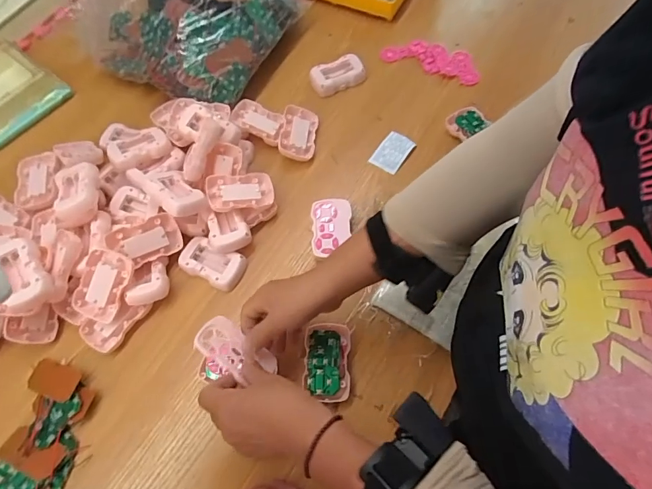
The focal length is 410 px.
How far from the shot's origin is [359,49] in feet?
2.55

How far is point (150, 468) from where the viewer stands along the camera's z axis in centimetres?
48.6

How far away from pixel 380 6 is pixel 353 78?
182mm

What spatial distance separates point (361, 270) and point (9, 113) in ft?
2.32

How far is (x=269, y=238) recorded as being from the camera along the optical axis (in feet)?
1.98

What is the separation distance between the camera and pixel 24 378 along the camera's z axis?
54.2 cm

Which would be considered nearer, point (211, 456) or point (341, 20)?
point (211, 456)

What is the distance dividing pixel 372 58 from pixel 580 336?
68.2 cm

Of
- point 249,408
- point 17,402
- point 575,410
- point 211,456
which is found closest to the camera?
point 575,410

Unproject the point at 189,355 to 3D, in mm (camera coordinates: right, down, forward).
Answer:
(-178, 145, 535)

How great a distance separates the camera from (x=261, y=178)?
61.2 centimetres

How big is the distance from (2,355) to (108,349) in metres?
0.15

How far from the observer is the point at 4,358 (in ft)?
1.83

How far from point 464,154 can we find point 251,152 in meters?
0.39

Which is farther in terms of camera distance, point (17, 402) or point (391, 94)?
point (391, 94)

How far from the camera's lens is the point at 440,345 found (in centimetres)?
51.4

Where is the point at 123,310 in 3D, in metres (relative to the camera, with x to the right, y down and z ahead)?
(-0.272, 0.088, 0.551)

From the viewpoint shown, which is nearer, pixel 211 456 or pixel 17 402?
pixel 211 456

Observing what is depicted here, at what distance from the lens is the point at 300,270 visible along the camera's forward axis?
567mm

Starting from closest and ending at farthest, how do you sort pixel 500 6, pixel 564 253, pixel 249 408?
pixel 564 253
pixel 249 408
pixel 500 6

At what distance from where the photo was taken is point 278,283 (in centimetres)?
45.2

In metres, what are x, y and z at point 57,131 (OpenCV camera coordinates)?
(-0.503, -0.213, 0.770)

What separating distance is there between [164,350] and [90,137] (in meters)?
0.49
